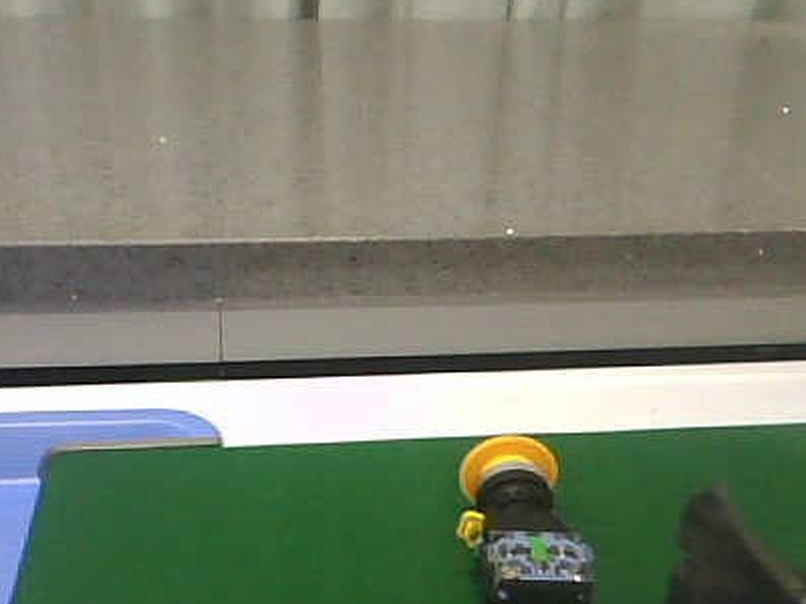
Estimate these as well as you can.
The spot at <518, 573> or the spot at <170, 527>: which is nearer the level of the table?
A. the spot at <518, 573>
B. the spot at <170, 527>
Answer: B
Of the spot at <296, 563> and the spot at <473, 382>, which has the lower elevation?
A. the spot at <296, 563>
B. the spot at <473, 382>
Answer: B
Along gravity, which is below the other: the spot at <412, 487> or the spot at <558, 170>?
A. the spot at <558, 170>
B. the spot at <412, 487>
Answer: B
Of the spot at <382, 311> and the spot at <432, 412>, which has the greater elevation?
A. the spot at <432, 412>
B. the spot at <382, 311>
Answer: B
